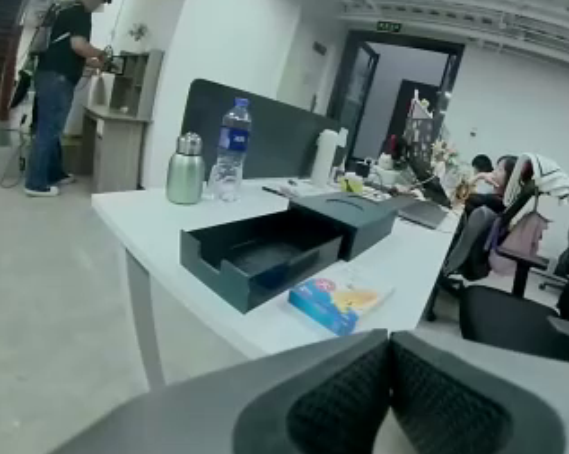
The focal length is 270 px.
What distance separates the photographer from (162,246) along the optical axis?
420 millimetres

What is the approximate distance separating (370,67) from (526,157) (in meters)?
3.506

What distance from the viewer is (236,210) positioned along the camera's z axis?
2.004 feet

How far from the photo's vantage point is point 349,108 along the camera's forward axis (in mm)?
3957

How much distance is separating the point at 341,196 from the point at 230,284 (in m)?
0.379

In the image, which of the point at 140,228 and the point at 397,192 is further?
the point at 397,192

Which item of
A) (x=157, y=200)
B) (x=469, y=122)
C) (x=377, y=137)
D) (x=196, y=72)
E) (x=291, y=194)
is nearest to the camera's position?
(x=157, y=200)

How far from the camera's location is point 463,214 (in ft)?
4.184

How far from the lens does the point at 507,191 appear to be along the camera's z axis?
114.8 cm

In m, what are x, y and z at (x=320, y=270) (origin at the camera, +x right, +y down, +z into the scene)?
(0.053, 0.067, 0.422)

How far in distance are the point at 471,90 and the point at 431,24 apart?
41.14 inches

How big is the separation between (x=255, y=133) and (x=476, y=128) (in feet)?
11.016

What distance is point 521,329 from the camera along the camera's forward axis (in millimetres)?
636

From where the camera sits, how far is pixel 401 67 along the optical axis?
11.183 ft

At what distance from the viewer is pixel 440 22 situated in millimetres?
2500

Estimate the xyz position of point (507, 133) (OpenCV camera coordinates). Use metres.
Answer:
(2.730, -1.203, 2.499)

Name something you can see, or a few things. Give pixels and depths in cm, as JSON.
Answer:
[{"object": "open box", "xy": [259, 253], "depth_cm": 44.4}, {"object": "bandage box", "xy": [336, 300], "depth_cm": 32.0}]

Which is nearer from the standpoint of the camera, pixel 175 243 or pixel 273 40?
pixel 175 243
